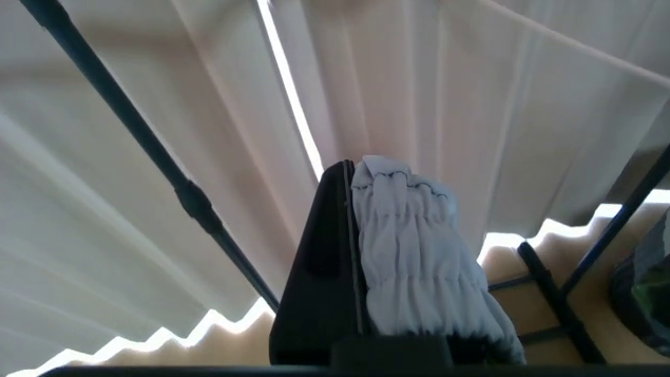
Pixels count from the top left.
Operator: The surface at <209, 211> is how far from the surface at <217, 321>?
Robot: That's roughly 871mm.
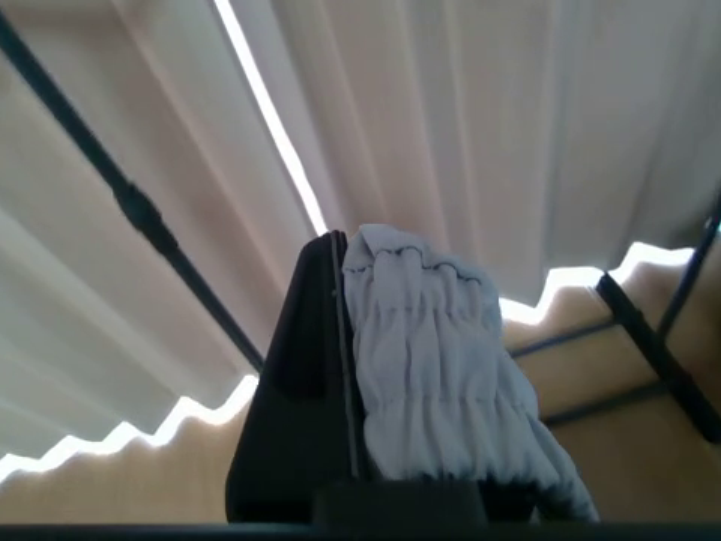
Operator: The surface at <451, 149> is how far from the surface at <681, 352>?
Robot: That's roughly 694mm.
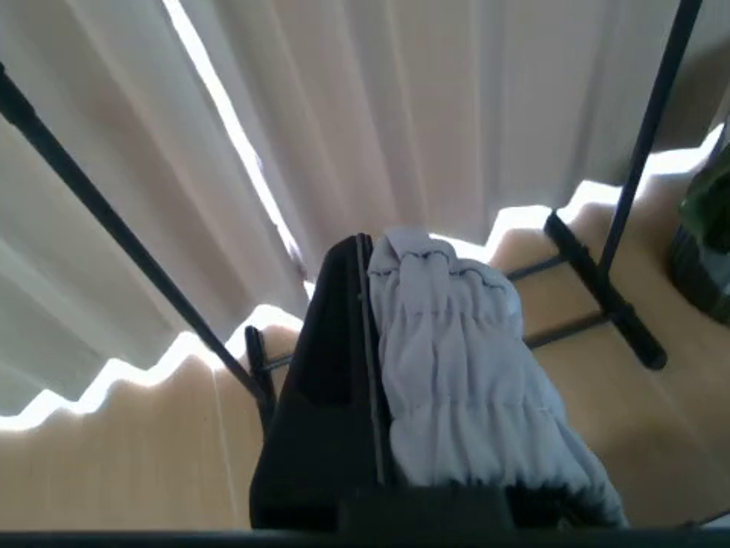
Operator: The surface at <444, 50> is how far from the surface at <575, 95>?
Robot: That's roughly 303mm.
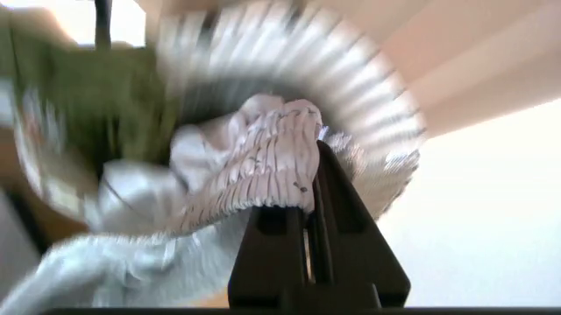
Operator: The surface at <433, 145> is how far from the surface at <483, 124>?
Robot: That's roughly 126mm.
